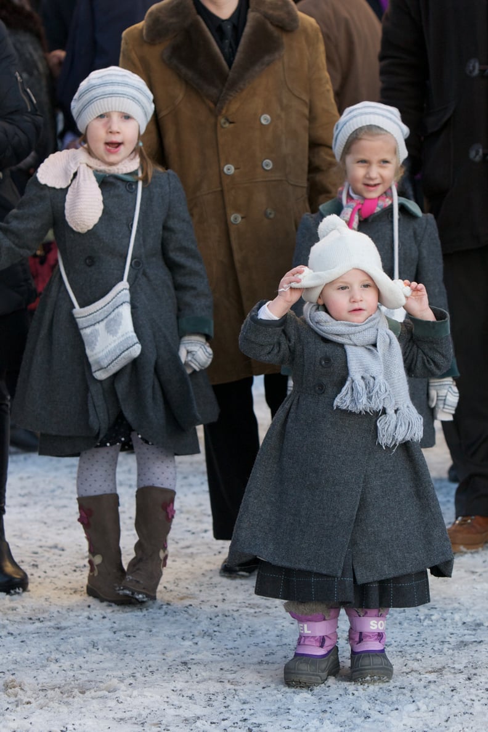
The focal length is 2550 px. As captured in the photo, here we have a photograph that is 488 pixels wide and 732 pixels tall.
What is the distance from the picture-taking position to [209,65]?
8.20 m

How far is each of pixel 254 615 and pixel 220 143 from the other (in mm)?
1651

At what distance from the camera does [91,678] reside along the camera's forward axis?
623cm

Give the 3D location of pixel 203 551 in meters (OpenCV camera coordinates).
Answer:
(-0.15, 0.66, 9.05)

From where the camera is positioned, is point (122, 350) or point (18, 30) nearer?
point (122, 350)

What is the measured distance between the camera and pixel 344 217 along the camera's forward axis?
295 inches

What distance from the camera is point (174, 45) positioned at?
827 centimetres

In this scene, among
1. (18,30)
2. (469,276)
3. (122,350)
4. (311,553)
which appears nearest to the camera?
(311,553)

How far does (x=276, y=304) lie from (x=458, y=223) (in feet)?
8.78

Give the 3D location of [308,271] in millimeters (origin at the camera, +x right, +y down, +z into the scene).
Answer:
(156, -229, 6187)

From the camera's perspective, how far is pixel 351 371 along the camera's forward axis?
608 centimetres

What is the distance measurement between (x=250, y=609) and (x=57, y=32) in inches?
223

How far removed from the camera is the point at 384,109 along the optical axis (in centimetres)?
760

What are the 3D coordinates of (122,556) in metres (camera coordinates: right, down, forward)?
(-0.42, 0.65, 8.77)

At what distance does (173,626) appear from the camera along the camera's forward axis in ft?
23.7

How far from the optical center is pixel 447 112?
8.69m

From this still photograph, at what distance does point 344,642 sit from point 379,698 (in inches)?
38.8

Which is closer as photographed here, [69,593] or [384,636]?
[384,636]

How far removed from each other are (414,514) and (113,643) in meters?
1.11

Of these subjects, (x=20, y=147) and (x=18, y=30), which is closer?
(x=20, y=147)

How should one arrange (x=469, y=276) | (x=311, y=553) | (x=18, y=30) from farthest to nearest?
(x=18, y=30) > (x=469, y=276) > (x=311, y=553)

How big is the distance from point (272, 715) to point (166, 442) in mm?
1949

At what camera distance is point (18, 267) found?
26.0 ft
